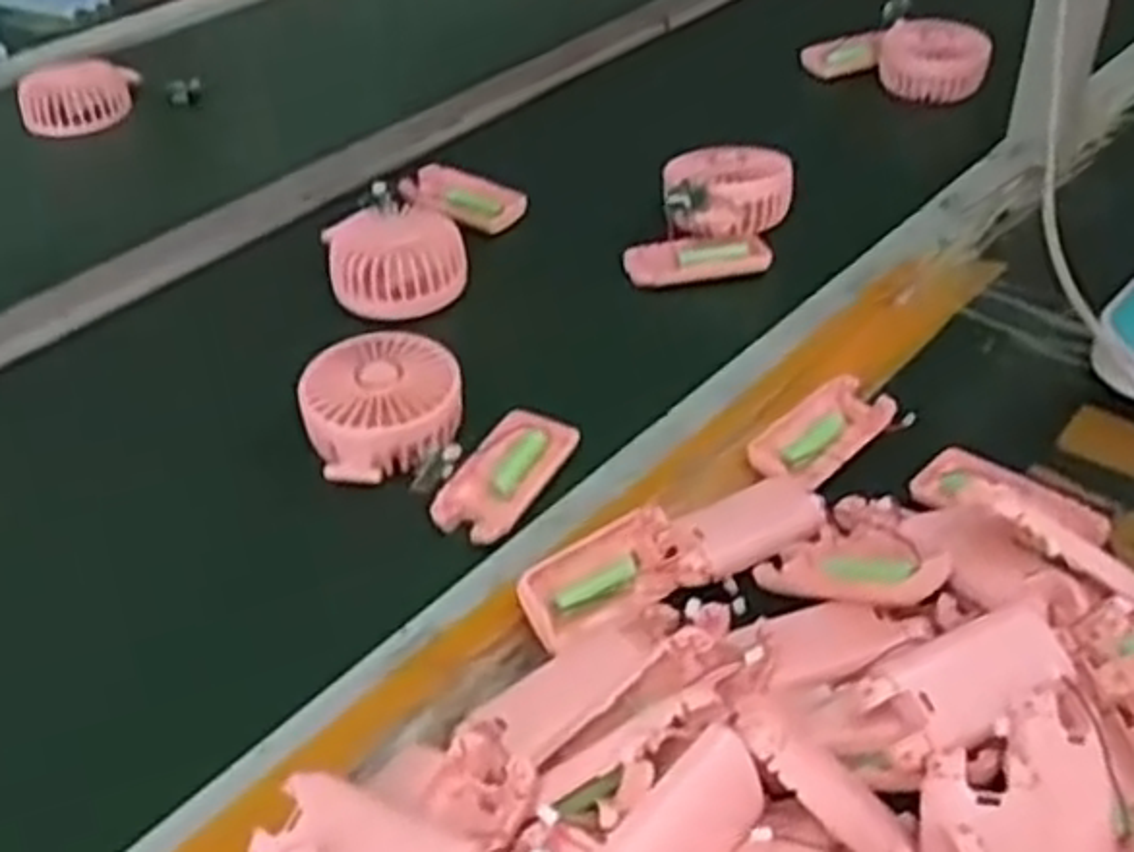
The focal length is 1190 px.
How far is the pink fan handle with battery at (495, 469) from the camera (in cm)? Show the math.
Edges: (543, 416), (448, 533)
Physical span ≈ 8.3 cm
Apparent span = sqrt((543 - 448)^2 + (533 - 416)^2) = 151 px
Depth = focal length * physical span / apparent span = 1190 * 8.3 / 151 = 65.4 cm
